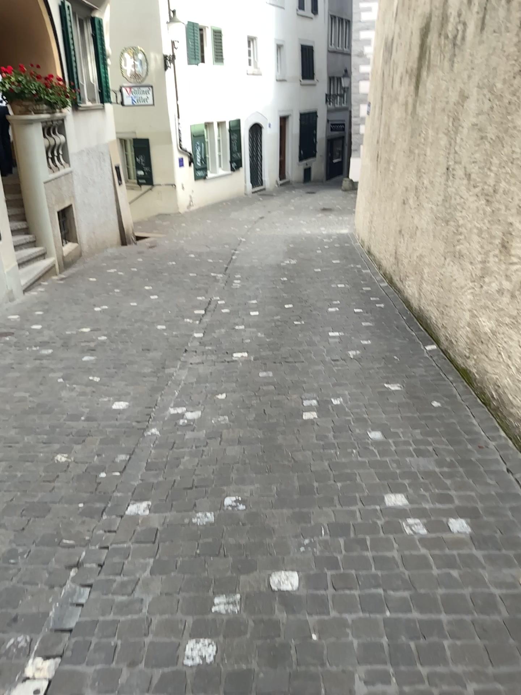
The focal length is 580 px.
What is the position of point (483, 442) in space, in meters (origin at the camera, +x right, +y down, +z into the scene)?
(1.21, 0.56, 3.13)

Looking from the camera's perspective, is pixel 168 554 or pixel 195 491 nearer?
pixel 168 554

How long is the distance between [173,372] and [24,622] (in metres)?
2.58

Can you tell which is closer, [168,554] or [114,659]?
[114,659]

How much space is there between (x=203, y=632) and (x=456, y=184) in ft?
11.5

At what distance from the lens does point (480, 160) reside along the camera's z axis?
370cm

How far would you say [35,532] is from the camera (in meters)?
2.46

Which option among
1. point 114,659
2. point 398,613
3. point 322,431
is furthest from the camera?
point 322,431

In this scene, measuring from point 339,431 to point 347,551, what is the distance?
3.71 ft

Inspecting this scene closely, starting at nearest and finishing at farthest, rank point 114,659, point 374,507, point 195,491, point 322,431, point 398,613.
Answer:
point 114,659 < point 398,613 < point 374,507 < point 195,491 < point 322,431

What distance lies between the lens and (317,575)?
212 cm

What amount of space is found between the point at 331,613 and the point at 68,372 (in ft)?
10.3

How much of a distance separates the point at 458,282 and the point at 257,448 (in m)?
1.98

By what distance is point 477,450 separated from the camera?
120 inches

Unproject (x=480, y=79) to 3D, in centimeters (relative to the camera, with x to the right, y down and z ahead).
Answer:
(142, -168, 372)

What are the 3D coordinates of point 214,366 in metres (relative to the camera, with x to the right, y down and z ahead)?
(-0.35, 0.21, 4.52)

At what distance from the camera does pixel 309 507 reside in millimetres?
2566

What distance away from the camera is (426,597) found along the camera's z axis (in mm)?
1994

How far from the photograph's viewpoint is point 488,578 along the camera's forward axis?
208 centimetres

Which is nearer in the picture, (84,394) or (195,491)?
(195,491)

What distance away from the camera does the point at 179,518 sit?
8.34 ft

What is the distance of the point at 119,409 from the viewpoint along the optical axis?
3758 millimetres

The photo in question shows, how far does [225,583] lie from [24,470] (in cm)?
142
